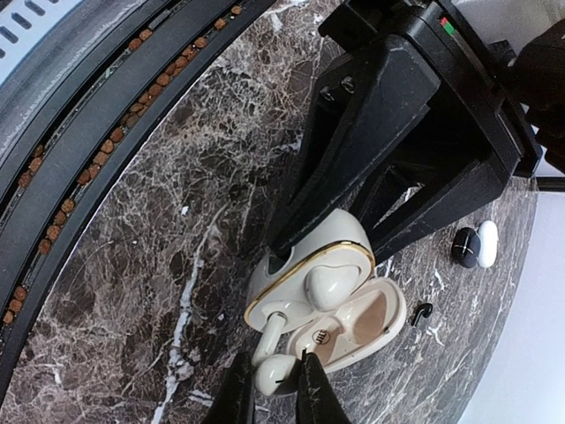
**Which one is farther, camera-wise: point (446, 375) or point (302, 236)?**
point (446, 375)

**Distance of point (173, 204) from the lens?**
164 mm

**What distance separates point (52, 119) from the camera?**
126 mm

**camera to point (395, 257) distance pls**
260 mm

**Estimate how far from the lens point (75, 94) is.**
131 mm

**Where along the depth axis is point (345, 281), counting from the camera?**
87 mm

